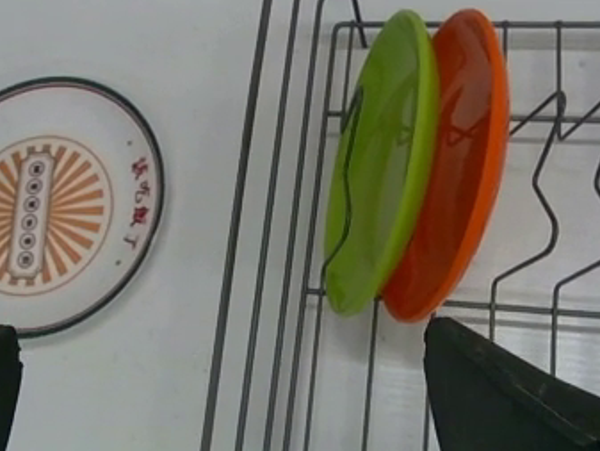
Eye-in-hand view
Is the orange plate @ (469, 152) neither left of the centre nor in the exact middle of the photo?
yes
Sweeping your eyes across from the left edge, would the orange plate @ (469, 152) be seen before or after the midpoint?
after
